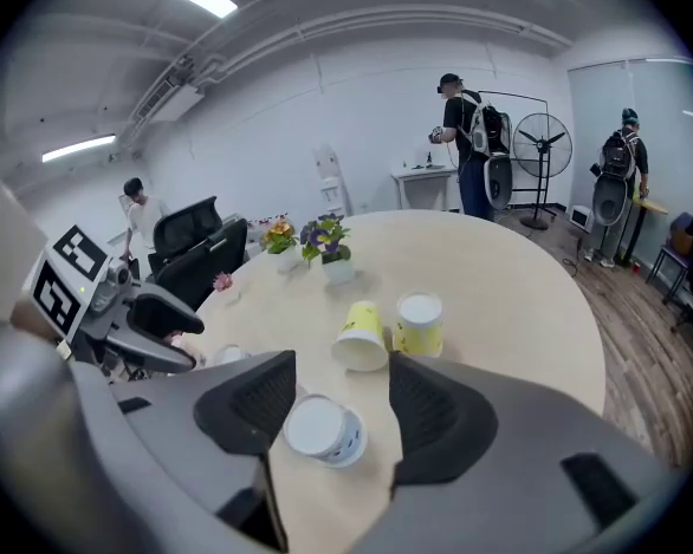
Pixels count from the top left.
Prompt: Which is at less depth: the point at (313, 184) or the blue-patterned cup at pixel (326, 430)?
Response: The blue-patterned cup at pixel (326, 430)

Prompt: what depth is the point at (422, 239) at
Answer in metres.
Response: About 0.494 metres

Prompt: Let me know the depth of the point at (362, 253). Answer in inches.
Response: About 20.0 inches

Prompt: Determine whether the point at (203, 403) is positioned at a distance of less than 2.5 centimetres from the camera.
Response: No

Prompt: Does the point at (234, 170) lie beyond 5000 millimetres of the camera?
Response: No

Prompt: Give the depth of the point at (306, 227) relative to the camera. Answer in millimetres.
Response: About 356 millimetres

